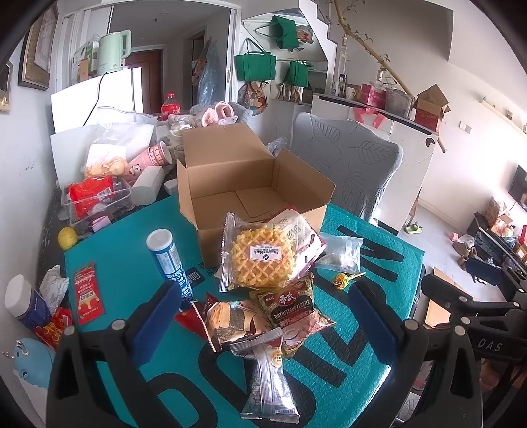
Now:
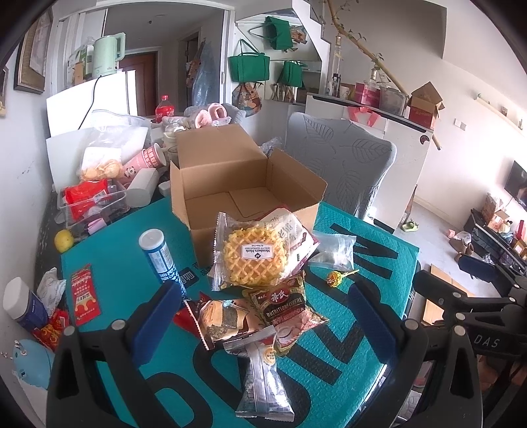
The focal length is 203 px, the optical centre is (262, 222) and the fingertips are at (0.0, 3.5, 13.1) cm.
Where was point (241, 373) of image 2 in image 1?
[247, 374]
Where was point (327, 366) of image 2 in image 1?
[332, 368]
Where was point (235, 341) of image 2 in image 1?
[242, 343]
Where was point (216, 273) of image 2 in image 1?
[224, 274]
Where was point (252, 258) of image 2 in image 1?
[260, 260]
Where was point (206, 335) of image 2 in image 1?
[213, 337]
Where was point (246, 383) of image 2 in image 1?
[253, 385]
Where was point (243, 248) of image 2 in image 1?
[251, 249]
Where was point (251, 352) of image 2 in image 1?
[259, 354]
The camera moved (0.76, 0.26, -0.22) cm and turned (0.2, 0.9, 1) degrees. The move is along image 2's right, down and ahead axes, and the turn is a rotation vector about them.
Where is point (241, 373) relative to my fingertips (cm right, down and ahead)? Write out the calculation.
Match in image 1: (247, 374)
Lens distortion: too large to triangulate
Depth ≈ 20.5 cm
Right of the camera ≈ -2.7 cm
Down from the camera ≈ 19.2 cm
Offset = (right, down, depth) - fingertips = (-2.7, 19.2, 20.5) - (0.0, 3.5, 13.1) = (-2.7, 15.7, 7.4) cm
Between the fingers? no
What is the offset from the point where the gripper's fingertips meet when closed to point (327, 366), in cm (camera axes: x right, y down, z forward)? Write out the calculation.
Match in image 1: (332, 368)
Lens distortion: too large to triangulate
Depth ≈ 21.1 cm
Right of the camera ≈ 8.7 cm
Down from the camera ≈ 19.2 cm
Offset = (right, down, depth) - fingertips = (8.7, 19.2, 21.1) - (0.0, 3.5, 13.1) = (8.7, 15.7, 8.0) cm
Between the fingers? no
